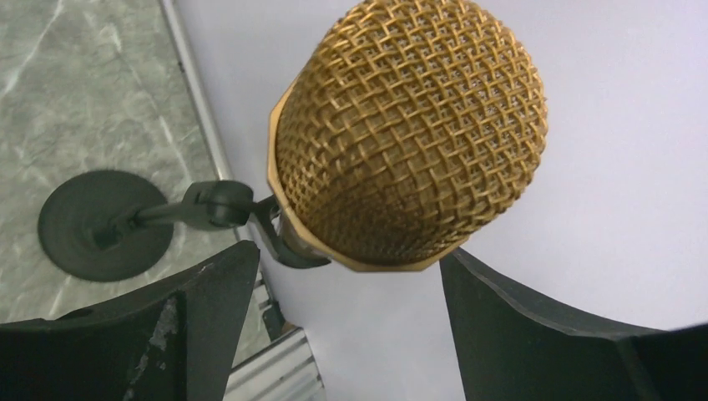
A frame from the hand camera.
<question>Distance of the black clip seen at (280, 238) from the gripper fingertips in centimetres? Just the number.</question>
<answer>3.6</answer>
